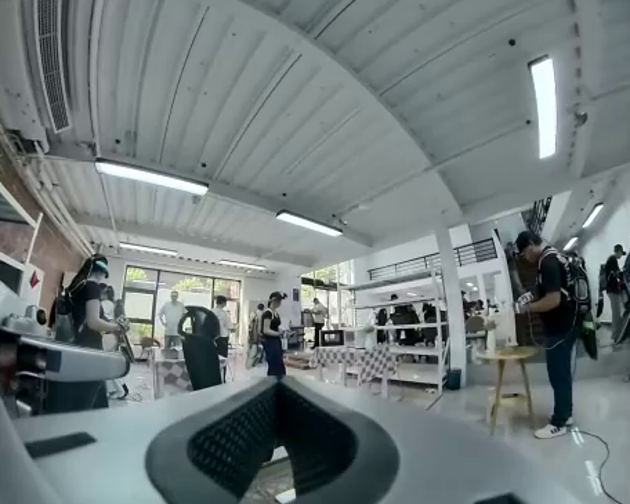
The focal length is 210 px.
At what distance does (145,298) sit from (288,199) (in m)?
4.42

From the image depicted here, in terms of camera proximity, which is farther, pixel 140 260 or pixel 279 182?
pixel 140 260

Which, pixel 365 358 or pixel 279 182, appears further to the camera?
pixel 279 182

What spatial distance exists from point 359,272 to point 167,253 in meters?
4.81

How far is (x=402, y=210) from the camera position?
3397 millimetres

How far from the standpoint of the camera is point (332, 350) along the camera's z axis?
2.47m

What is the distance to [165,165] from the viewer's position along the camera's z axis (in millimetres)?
2060

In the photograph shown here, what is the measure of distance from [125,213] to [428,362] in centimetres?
625.1

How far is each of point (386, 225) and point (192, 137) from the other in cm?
337.5

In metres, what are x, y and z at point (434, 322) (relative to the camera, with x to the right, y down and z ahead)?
(1.974, 1.095, 3.104)

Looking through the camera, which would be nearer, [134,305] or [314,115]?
[314,115]

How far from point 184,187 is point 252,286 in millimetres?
3076

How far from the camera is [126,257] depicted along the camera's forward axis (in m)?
4.04

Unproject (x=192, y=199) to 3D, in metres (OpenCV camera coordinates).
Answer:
(-1.801, -0.829, 2.780)

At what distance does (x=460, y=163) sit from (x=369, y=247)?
2.49 metres

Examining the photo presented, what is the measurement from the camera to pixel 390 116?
5.298 feet

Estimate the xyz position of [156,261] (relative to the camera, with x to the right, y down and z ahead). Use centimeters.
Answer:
(-391.6, 16.2, 430.9)

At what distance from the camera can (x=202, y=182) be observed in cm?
202.3

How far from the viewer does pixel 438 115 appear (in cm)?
173.6

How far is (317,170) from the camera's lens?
250.8 cm

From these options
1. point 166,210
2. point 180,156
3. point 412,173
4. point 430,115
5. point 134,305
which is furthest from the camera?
point 134,305

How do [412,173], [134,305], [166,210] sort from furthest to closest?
[134,305]
[166,210]
[412,173]

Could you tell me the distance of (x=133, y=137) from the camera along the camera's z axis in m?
1.58
